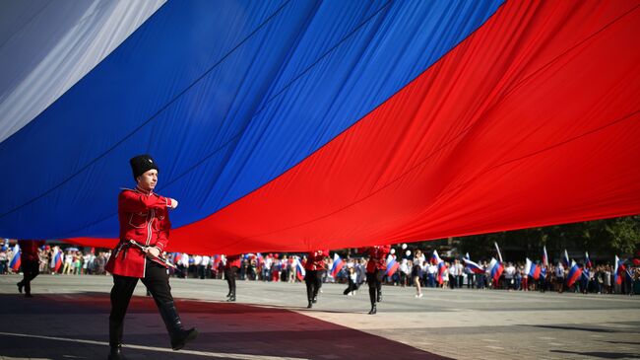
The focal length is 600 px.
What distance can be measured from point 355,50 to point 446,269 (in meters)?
28.5

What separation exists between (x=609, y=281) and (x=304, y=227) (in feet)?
83.0

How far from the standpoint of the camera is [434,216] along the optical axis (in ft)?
24.0

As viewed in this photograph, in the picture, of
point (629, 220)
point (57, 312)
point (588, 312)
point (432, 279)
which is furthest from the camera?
point (629, 220)

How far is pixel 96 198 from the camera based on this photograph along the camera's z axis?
791 cm

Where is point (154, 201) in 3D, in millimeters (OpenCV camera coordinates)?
(-1424, 186, 5121)

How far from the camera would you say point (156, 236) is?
534 cm

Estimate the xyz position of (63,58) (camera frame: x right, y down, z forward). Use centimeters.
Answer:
(-306, -145, 712)

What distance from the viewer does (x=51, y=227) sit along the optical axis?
8.49 m

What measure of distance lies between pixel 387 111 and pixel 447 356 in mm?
2667

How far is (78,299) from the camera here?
13.5 meters

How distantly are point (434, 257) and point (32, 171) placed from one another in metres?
27.8

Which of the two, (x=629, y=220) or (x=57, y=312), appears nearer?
(x=57, y=312)

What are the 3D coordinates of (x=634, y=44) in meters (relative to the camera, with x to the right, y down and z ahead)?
(2.49, -1.07, 4.72)

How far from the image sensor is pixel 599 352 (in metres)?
7.25

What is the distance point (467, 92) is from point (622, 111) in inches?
53.1

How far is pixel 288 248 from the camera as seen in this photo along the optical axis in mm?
9750

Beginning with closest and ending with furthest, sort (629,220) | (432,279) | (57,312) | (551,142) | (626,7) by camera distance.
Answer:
(626,7) < (551,142) < (57,312) < (432,279) < (629,220)

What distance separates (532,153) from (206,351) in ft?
12.9

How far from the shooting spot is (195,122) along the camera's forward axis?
6.93m

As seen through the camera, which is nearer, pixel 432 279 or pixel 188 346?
pixel 188 346

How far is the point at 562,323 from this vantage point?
448 inches

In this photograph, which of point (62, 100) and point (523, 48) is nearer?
point (523, 48)
